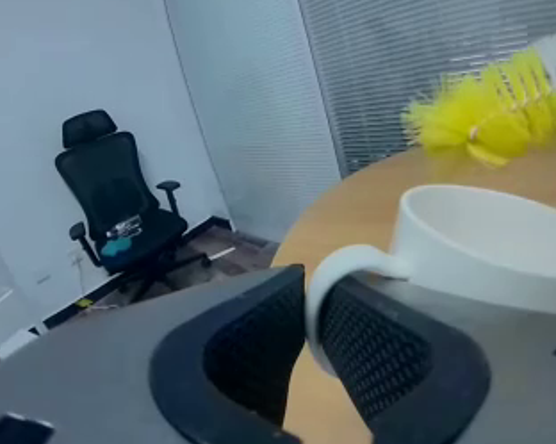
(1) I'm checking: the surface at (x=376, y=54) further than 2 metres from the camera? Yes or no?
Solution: no
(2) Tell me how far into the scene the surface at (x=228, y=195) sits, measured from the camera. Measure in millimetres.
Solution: I'd say 1989 millimetres.
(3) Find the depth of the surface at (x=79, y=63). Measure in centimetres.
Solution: It's roughly 134.1 centimetres from the lens.
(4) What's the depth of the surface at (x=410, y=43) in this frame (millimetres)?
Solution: Approximately 707 millimetres.
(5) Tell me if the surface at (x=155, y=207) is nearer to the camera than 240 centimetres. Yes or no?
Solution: yes
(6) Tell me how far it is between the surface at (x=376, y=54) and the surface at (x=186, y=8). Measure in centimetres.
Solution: Straight line: 126.6 centimetres.
